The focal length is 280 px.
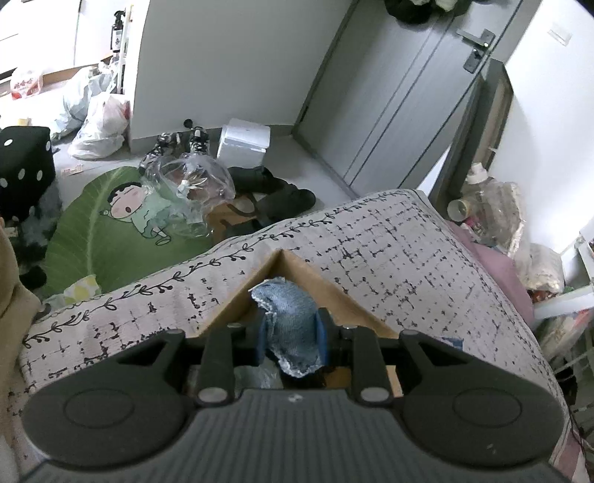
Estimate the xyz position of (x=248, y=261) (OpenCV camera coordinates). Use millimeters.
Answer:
(-51, 15, 310)

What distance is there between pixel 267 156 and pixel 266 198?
0.38 m

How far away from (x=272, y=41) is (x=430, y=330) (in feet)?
3.91

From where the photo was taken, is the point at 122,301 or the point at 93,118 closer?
the point at 122,301

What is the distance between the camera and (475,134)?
0.53 metres

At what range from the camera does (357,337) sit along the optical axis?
0.302 feet

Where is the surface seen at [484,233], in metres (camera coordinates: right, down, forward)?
(0.523, -0.041, 0.631)

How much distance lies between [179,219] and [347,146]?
0.85m

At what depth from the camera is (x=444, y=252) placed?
17.98 inches

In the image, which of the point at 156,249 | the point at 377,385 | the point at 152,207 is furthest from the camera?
the point at 152,207

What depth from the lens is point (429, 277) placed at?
1.331ft

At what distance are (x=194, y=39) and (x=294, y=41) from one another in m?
0.46

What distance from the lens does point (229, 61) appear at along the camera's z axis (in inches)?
36.18

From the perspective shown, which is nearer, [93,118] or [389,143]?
[93,118]

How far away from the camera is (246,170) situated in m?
1.04

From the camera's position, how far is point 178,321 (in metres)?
0.24

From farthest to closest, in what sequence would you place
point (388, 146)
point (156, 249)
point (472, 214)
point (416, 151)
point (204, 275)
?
point (388, 146), point (416, 151), point (156, 249), point (472, 214), point (204, 275)

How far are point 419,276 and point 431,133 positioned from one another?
811 mm

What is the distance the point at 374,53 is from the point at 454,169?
0.77 meters

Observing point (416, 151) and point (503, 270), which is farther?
point (416, 151)

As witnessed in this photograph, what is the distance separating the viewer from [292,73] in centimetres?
114.7

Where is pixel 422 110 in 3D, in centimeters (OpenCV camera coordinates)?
(51.5, -55.0, 92.5)

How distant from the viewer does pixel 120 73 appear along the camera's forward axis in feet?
2.76
